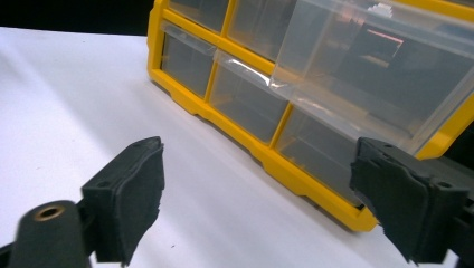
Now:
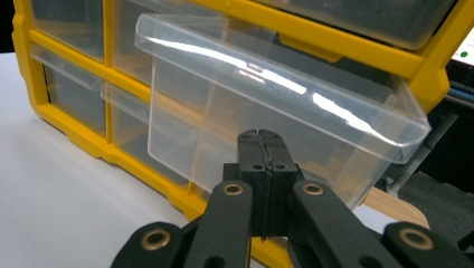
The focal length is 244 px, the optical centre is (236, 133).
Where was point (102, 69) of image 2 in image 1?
[217, 38]
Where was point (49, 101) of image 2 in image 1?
[160, 67]
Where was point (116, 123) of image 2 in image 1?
[217, 85]
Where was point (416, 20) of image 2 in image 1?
out of view
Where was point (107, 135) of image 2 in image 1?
[206, 96]
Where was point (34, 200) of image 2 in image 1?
[152, 131]
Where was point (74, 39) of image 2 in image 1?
[198, 15]
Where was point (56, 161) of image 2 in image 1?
[164, 110]
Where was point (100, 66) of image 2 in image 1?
[216, 36]
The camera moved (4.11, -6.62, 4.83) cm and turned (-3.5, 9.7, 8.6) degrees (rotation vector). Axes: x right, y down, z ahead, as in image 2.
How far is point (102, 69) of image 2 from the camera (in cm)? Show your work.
In image 1: (217, 38)
Lens distortion: small
Corrected for the turn = (217, 38) rotated by (3.5, -9.7, -8.6) degrees = (157, 24)
Disparity in x = 157 − 102 = 55 px
Pixels from centre = 157 − 236 = -79 px
Depth = (focal length × move right − pixels from centre × move ahead) / disparity = (244 × 4.11 − (-79) × 4.83) / 55 = (1002.84 − (-381.57)) / 55 = 1384.41 / 55 = 25.2 cm
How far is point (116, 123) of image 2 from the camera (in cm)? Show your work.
In image 1: (217, 85)
Lens distortion: small
Corrected for the turn = (217, 85) rotated by (3.5, -9.7, -8.6) degrees = (165, 74)
Disparity in x = 165 − 116 = 49 px
Pixels from centre = 165 − 236 = -71 px
Depth = (focal length × move right − pixels from centre × move ahead) / disparity = (244 × 4.11 − (-71) × 4.83) / 49 = (1002.84 − (-342.93)) / 49 = 1345.77 / 49 = 27.5 cm
